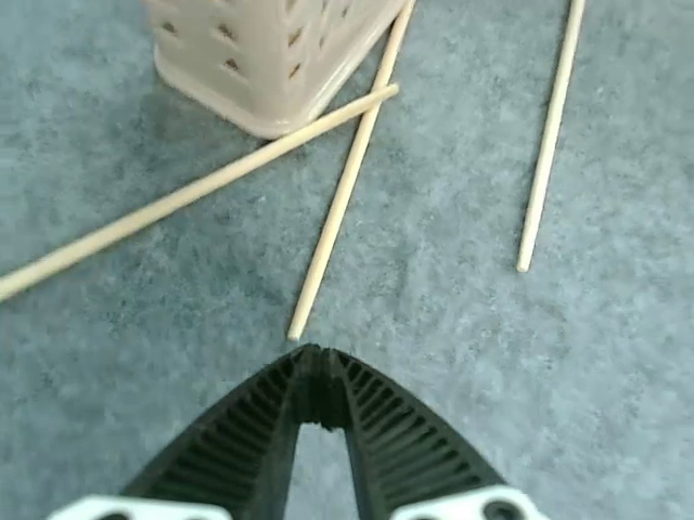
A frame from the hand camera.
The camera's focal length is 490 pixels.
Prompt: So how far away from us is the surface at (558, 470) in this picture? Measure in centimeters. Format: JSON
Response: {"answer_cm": 18.8}

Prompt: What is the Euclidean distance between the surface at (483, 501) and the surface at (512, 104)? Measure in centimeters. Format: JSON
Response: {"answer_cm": 21.1}

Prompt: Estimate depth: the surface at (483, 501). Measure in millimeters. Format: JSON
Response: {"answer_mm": 74}

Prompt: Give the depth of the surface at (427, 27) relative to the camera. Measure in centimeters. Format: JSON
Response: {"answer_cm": 25.2}

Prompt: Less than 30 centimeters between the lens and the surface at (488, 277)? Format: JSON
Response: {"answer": true}

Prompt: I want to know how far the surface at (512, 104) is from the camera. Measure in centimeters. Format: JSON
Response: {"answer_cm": 24.3}

